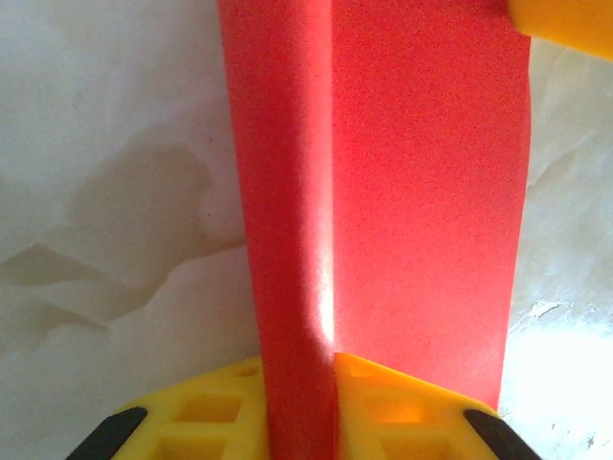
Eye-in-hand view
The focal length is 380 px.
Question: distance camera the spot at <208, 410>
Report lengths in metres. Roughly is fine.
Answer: 0.07 metres

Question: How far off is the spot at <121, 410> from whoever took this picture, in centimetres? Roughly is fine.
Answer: 6 centimetres

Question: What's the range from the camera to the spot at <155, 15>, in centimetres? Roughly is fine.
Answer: 6 centimetres

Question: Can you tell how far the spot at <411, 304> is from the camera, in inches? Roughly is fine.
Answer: 4 inches

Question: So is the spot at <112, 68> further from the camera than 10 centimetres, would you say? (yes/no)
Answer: No

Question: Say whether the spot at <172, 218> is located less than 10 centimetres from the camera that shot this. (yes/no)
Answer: Yes

